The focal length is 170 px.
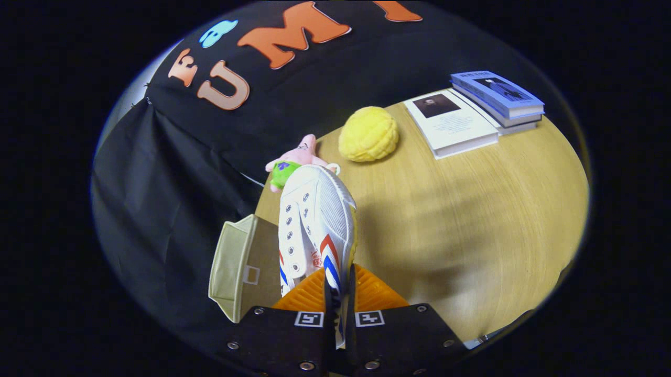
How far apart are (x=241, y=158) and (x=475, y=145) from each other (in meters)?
1.213

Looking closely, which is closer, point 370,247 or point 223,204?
point 370,247

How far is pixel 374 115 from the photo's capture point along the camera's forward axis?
39.0cm

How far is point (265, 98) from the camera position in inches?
24.39

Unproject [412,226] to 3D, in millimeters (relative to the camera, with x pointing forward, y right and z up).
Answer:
(310, 142, -71)

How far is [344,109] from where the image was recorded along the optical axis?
0.647m

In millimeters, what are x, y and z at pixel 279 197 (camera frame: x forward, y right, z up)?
(658, -243, -11)

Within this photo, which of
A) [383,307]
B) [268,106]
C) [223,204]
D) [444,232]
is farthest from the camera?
[223,204]

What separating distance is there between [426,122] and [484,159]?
18.6cm

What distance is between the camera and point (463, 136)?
286 millimetres

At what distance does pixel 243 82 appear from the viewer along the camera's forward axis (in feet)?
1.739

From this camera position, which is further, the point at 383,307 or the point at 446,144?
the point at 446,144

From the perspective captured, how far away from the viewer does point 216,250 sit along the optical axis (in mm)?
377

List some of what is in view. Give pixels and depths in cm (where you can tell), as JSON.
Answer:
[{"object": "beige fabric storage box", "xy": [230, 267], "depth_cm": 38.5}, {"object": "round wooden table", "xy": [472, 220], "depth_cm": 24.2}, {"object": "pink star plush", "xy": [299, 154], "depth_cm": 54.3}, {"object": "yellow bumpy cushion", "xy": [368, 134], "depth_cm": 38.4}, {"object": "white book", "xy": [451, 123], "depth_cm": 32.1}, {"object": "white sneaker", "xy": [314, 220]}]

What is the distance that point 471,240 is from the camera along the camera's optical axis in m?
0.226

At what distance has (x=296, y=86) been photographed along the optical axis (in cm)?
56.0

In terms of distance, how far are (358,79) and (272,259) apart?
0.717 metres

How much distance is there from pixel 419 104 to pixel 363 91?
0.255m
